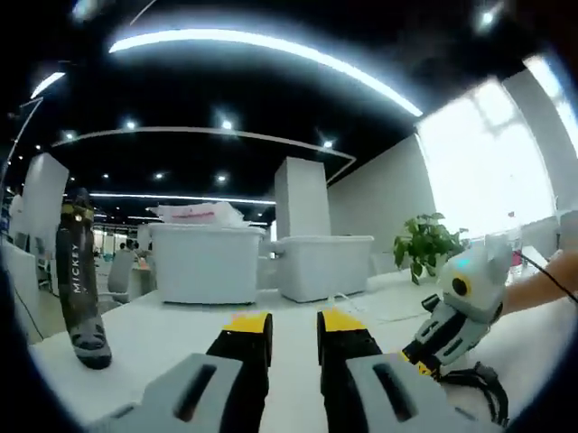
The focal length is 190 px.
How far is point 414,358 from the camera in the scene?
13.1 cm

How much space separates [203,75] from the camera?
164.0cm

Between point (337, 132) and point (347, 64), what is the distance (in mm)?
1571

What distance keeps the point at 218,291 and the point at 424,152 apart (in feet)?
10.092

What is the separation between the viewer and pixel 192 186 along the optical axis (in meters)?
4.291

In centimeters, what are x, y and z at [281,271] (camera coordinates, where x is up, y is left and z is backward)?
(-21.4, 5.8, -76.0)

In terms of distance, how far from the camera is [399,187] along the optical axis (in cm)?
275.7

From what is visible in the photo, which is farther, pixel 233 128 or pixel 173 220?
pixel 233 128

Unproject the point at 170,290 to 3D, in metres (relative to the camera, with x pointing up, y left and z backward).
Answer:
(-0.247, 0.434, -0.522)

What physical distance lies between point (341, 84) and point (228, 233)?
7.737ft

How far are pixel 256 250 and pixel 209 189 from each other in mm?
4510

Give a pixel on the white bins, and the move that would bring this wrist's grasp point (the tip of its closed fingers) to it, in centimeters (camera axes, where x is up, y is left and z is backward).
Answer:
[217,266], offset (-10.8, 26.2, -46.9)

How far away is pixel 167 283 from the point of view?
0.521 meters

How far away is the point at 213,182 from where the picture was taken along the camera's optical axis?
14.029ft

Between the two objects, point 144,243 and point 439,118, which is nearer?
point 439,118

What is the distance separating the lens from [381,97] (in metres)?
2.045

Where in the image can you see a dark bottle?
(80, 279)

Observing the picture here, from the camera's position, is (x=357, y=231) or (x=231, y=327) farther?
(x=357, y=231)

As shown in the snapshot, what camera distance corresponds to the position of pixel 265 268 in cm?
94.5
